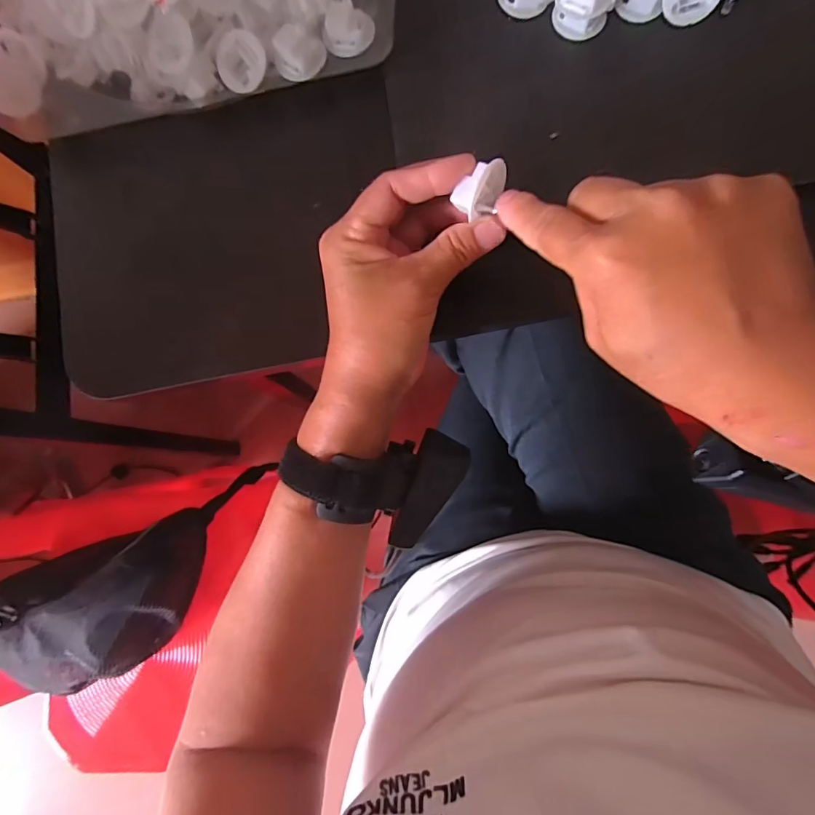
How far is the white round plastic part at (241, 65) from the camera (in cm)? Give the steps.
Edges: (240, 28), (240, 94)
True size ≈ 4.2 cm
Size in pixels = 94 - 28 = 66 px
Focal length ≈ 470 px
Depth = focal length · true size / size in pixels = 470 · 4.2 / 66 = 29.9 cm
